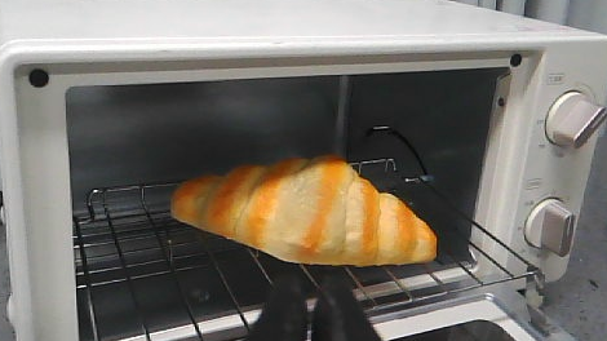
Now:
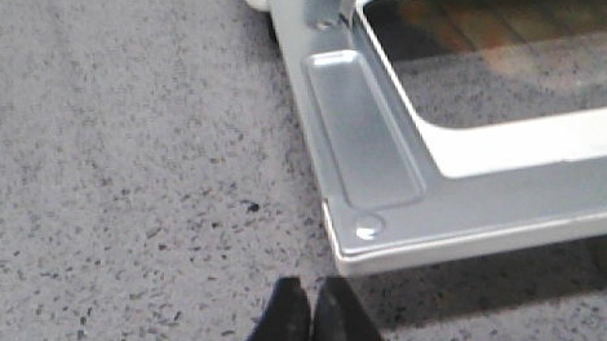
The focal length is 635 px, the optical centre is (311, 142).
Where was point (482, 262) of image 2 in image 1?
out of view
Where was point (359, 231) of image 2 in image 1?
out of view
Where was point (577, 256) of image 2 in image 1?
out of view
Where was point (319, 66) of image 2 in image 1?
out of view
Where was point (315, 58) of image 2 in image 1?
out of view
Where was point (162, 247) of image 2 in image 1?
out of view
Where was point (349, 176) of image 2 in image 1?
out of view
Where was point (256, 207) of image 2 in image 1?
out of view
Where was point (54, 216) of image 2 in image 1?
out of view
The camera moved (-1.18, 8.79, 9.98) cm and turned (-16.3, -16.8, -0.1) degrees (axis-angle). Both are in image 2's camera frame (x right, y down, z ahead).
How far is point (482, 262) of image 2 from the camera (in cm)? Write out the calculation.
Same point in image 1: out of view, so can't triangulate
Depth by eye ≈ 18.3 cm
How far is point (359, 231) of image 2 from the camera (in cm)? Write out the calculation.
Same point in image 1: out of view, so can't triangulate
Depth by eye ≈ 14.6 cm
